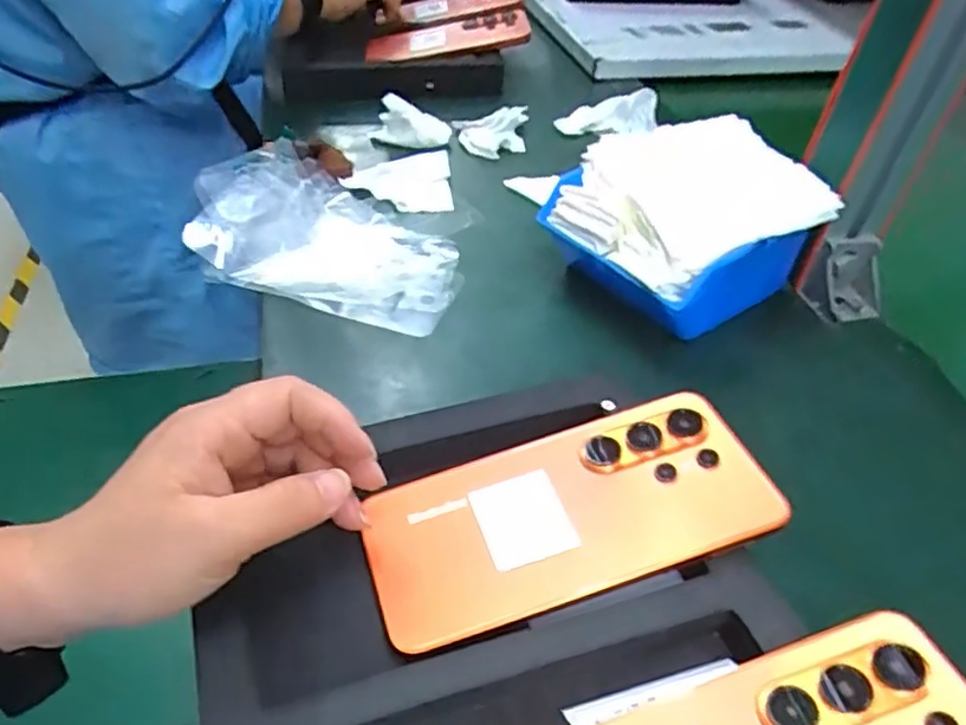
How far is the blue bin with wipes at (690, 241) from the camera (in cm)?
44.3
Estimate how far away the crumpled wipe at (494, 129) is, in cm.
60.6
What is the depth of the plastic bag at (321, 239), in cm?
47.5
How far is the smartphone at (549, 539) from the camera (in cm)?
29.4
